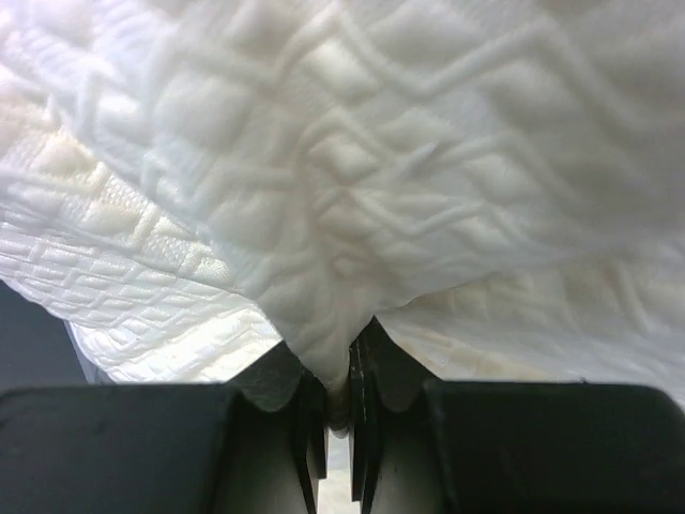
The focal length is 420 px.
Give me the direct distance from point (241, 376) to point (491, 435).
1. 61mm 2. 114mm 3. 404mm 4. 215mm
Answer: 1.
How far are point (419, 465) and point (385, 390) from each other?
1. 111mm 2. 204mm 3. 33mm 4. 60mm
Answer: 3.
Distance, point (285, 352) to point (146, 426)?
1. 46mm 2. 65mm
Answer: 2.
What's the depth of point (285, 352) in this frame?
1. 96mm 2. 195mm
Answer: 1.
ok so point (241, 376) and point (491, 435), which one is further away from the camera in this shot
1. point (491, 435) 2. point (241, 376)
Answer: 2.
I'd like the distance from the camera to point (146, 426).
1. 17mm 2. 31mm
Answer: 2.
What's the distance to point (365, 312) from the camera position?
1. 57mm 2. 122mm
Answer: 2.
